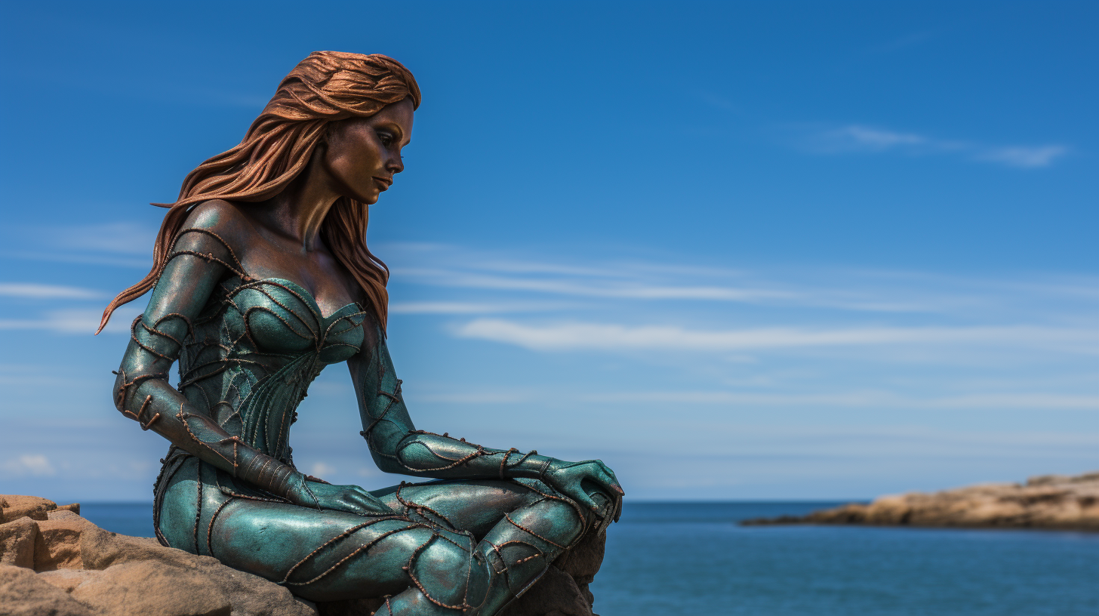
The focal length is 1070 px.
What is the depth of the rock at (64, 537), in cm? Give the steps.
Endpoints: (37, 527), (96, 527)
Actual span ≈ 24.3 cm
Span in the image = 96 - 37 = 59 px
Depth = focal length · actual span / span in the image = 1070 · 24.3 / 59 = 440.7 cm
